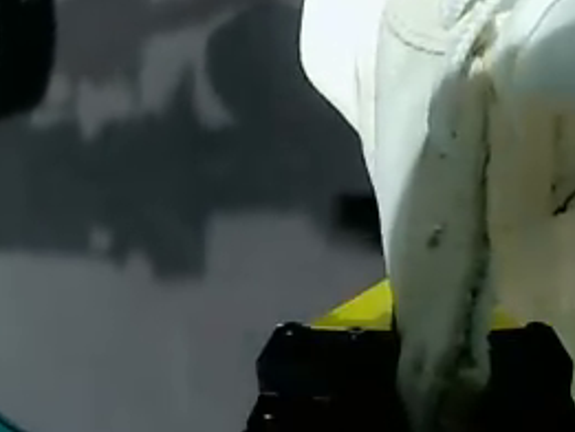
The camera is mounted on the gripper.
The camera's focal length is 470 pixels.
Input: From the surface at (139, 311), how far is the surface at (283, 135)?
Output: 16.8 cm
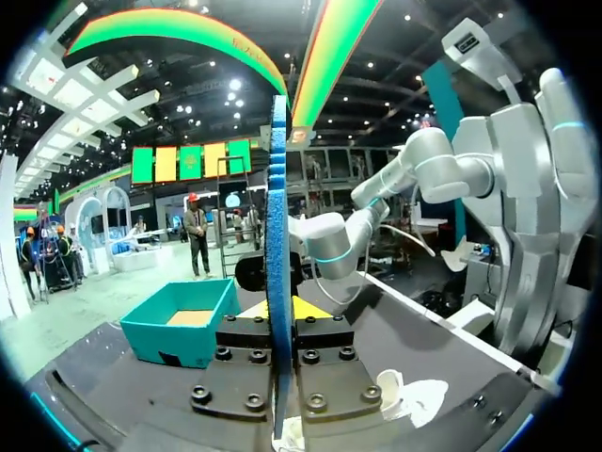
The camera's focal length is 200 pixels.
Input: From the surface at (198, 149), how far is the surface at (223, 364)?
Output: 720.2 cm
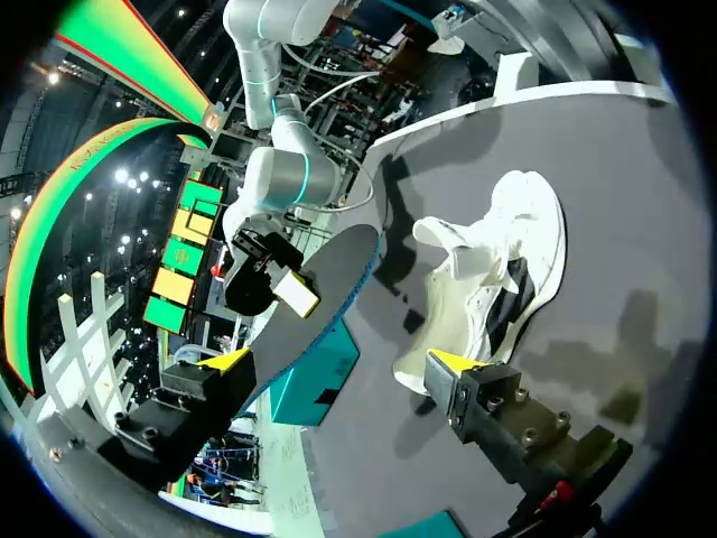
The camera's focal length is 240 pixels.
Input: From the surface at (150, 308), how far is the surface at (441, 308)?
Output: 690.2 cm
